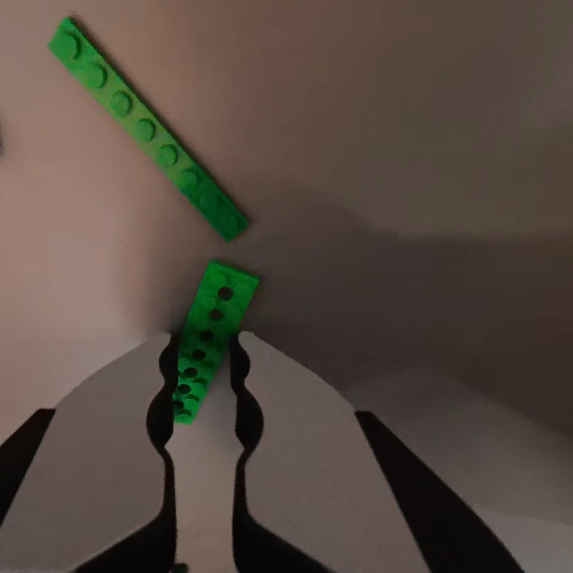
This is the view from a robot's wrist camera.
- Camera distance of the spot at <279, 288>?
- 141 millimetres
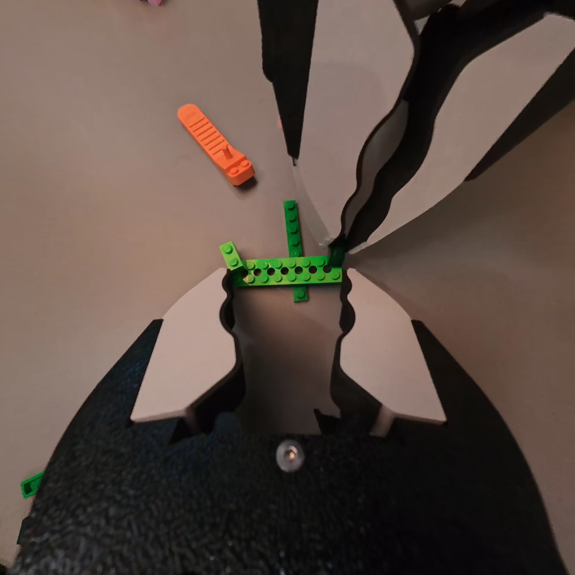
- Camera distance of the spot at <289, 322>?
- 140 millimetres
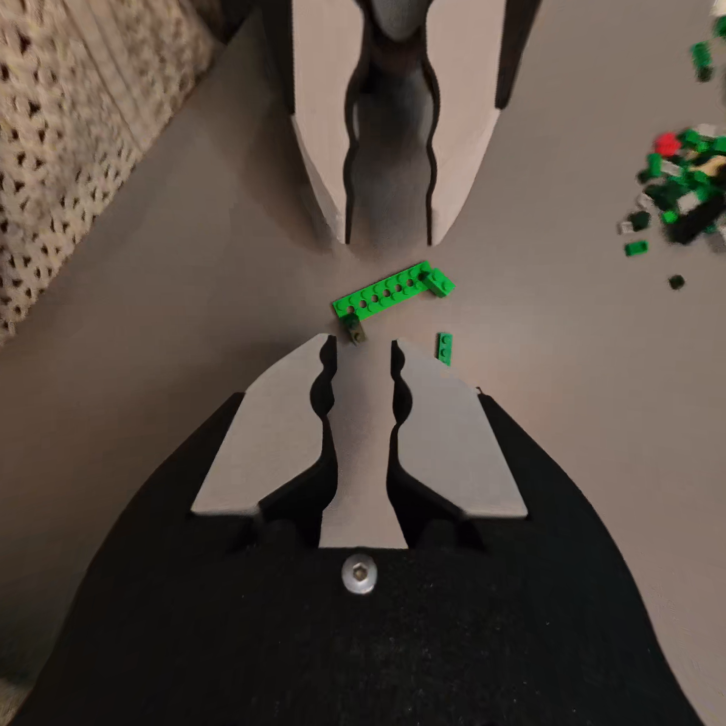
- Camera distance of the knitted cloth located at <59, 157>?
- 124 millimetres
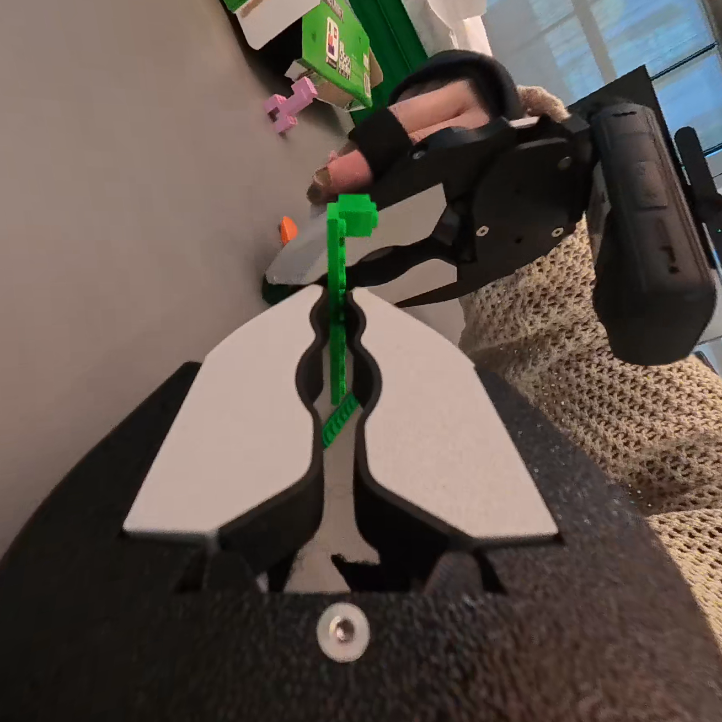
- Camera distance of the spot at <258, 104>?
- 317 millimetres
